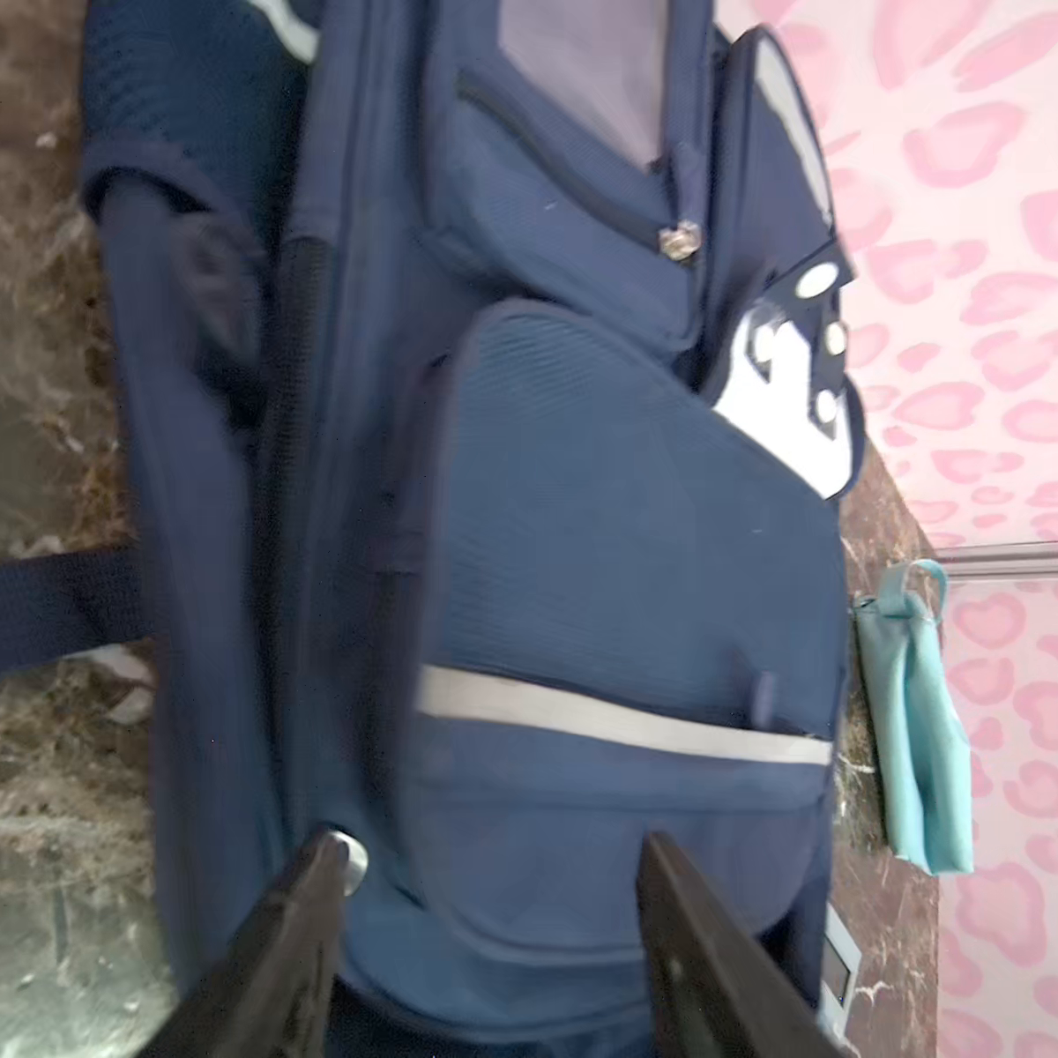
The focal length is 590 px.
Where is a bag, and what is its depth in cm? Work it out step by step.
Pixel: (916, 729)
Endpoints: (895, 564), (938, 873)
Span in pixels = sqrt((938 - 895)^2 + (873 - 564)^2) = 312 px
True span ≈ 26.1 cm
Distance from the camera = focal length * true span / span in pixels = 590 * 26.1 / 312 = 49.4 cm
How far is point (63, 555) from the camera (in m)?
0.151
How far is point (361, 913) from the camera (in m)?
0.140
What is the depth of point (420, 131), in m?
0.162
